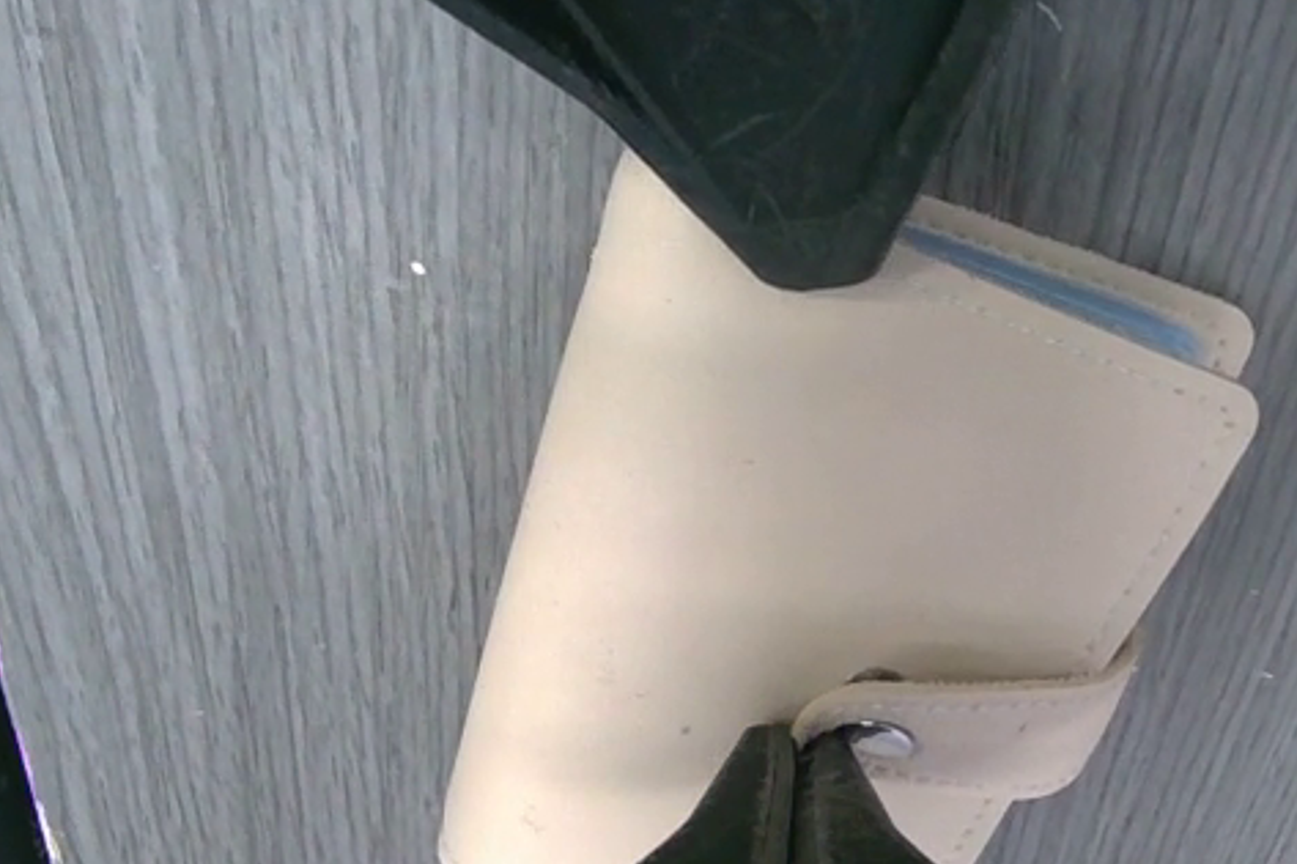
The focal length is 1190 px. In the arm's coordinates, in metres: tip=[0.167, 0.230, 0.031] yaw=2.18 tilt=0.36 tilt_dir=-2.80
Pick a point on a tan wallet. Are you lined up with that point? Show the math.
Tan wallet: at (878, 481)
Where the gripper would land: (774, 654)
Gap right in the image ~ 0.011 m
Gap up in the image ~ 0.036 m
Image right, in the arm's axes = (cos(yaw), sin(yaw)) = (cos(2.18), sin(2.18)) = (-0.572, 0.820)
Image up, in the arm's axes = (-sin(yaw), cos(yaw)) = (-0.820, -0.572)
Move = gap right * image right + gap up * image up = 0.011 * (-0.572, 0.820) + 0.036 * (-0.820, -0.572) = (-0.036, -0.012) m
New position = tip + move = (0.167, 0.230) + (-0.036, -0.012) = (0.131, 0.218) m
Length of the move = sqrt((-0.036)**2 + (-0.012)**2) = 0.038 m
Lined up (within 0.02 m)? 0.038 >= 0.02, so no
